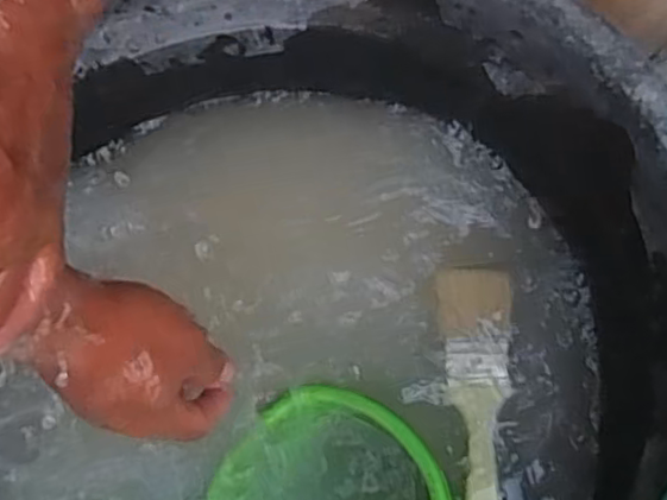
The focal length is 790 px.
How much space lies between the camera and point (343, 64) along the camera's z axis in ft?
1.79

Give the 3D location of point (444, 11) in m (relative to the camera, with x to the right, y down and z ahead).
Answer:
(0.066, -0.142, 0.469)

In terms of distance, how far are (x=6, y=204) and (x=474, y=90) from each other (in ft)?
1.04

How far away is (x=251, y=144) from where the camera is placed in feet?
1.85

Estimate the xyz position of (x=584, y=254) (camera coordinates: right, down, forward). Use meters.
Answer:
(0.162, 0.003, 0.504)

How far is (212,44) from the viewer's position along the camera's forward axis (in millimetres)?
519

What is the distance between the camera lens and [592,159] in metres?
0.47

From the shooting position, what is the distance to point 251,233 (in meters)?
0.54

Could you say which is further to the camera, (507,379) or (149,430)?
(507,379)

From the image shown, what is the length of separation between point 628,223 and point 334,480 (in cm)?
23.8

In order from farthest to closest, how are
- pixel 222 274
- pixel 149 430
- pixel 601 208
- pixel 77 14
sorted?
pixel 222 274, pixel 601 208, pixel 149 430, pixel 77 14

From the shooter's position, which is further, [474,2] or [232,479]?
[232,479]

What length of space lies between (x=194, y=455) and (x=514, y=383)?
8.18 inches

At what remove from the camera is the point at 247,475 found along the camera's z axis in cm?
49.6

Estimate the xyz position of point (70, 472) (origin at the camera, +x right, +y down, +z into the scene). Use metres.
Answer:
(-0.162, 0.138, 0.492)

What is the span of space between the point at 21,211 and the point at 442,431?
0.30 m

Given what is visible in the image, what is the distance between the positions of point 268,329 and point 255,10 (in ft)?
0.67

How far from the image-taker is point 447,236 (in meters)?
0.54

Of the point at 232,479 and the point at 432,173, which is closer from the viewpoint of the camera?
the point at 232,479

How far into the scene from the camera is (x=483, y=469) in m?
0.48

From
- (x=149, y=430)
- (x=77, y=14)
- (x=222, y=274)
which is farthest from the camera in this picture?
(x=222, y=274)

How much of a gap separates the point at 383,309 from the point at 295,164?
122mm

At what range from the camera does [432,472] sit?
1.446ft
